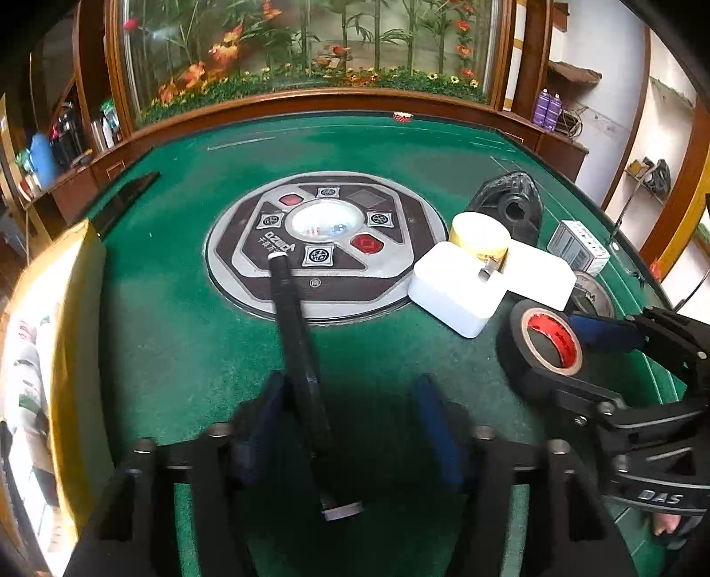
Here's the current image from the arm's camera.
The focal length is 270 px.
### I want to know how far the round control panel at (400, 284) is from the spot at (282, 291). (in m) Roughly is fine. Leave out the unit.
0.07

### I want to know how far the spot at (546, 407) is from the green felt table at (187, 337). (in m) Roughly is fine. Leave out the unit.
0.21

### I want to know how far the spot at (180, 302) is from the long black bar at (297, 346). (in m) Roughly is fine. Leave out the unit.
0.09

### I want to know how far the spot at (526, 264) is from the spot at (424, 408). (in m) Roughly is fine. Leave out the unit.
0.11

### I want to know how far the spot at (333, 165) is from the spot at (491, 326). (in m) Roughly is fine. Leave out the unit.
0.24

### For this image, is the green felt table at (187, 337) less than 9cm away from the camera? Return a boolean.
False

